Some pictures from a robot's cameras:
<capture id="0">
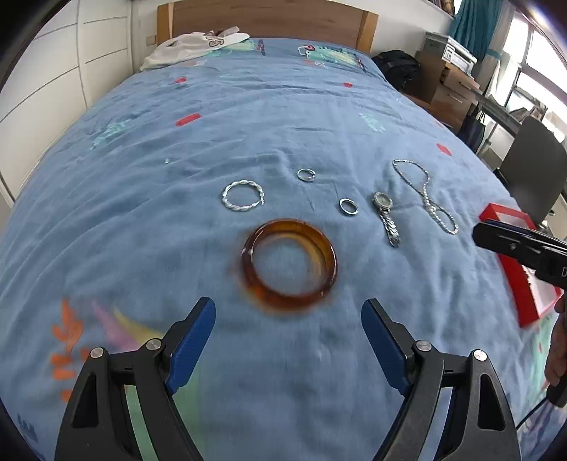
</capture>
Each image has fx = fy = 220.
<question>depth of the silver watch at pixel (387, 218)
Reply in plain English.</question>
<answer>Estimated at 21.7 cm.</answer>
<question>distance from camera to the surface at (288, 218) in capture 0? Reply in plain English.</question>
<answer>18.8 cm.</answer>
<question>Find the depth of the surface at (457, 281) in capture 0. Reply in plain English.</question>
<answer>Somewhere near 17.9 cm.</answer>
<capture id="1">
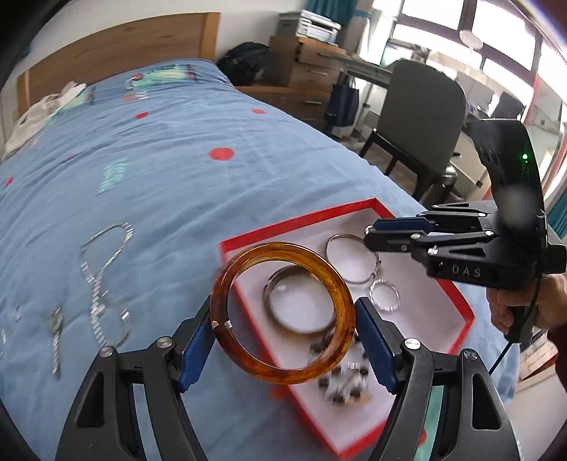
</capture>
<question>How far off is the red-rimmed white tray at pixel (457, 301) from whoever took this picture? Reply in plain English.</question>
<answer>18.8 cm or so.</answer>
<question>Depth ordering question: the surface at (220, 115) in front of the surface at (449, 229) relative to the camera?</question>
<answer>no</answer>
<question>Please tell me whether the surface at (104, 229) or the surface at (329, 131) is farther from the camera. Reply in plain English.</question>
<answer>Probably the surface at (329, 131).</answer>
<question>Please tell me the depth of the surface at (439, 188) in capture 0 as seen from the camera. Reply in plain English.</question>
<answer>It's about 27.3 cm away.</answer>
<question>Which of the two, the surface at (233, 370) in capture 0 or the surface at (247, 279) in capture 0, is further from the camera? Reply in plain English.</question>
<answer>The surface at (247, 279) in capture 0 is more distant.</answer>
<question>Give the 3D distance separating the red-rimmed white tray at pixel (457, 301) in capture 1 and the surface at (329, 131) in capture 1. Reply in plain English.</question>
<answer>They're about 188.6 cm apart.</answer>
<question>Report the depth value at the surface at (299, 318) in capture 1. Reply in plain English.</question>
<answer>About 18.8 cm.</answer>
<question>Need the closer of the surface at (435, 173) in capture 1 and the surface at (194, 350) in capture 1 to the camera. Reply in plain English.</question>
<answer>That's the surface at (194, 350) in capture 1.</answer>
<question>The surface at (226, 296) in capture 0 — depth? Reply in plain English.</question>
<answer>I'd say 15.2 cm.</answer>
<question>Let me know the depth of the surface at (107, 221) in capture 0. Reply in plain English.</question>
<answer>It's about 16.8 cm away.</answer>
